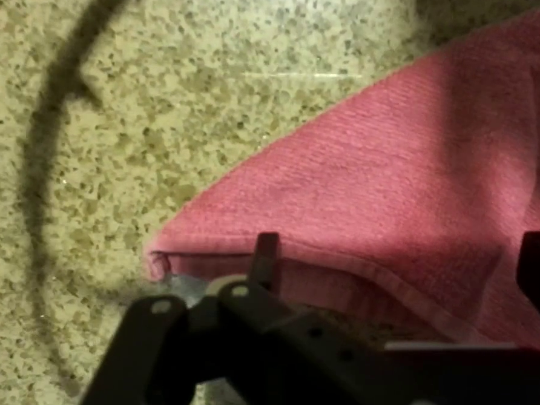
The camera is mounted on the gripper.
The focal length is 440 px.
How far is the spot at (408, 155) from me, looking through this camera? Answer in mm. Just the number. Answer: 166
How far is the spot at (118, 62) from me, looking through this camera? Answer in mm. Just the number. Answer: 178
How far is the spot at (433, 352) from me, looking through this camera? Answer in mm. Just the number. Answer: 92
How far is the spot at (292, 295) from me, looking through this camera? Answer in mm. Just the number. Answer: 185
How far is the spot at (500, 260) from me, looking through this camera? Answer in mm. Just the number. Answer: 169
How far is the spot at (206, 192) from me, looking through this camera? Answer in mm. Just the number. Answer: 172
